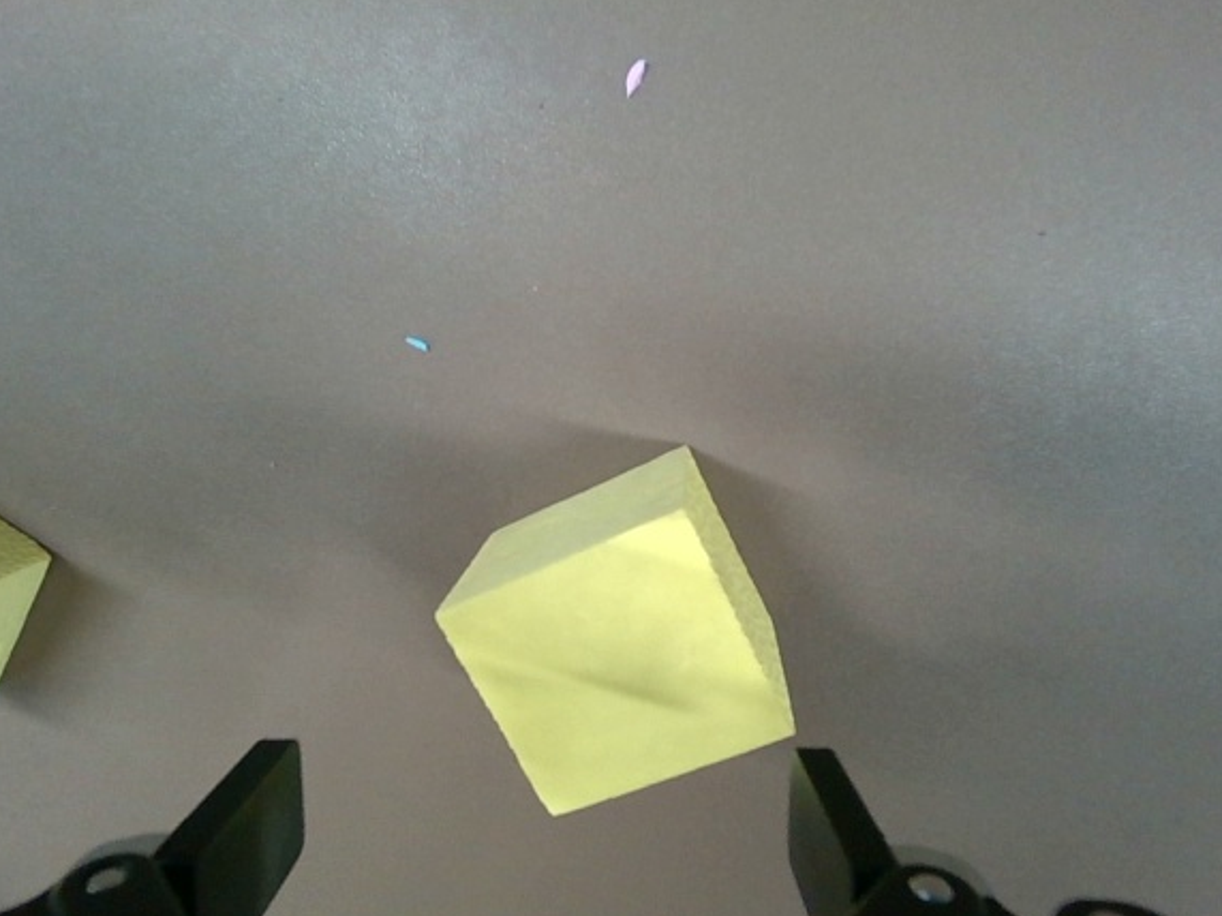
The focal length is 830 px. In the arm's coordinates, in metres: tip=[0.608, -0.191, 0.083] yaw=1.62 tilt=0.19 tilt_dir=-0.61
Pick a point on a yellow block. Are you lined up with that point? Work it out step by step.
Yellow block: at (619, 628)
Where the gripper would land: (570, 711)
Offset right in the image ≈ 0.012 m
Offset up in the image ≈ 0.021 m
Image right, in the arm's axes = (cos(yaw), sin(yaw)) = (cos(1.62), sin(1.62)) = (-0.049, 0.999)
Image up, in the arm's axes = (-sin(yaw), cos(yaw)) = (-0.999, -0.049)
Move = offset right · image right + offset up · image up = 0.012 · (-0.049, 0.999) + 0.021 · (-0.999, -0.049) = (-0.022, 0.011) m
New position = tip + move = (0.608, -0.191) + (-0.022, 0.011) = (0.586, -0.180) m
Length of the move = √((-0.022)² + 0.011²) = 0.025 m
Lined up (within 0.02 m)? 0.025 ≥ 0.02, so no
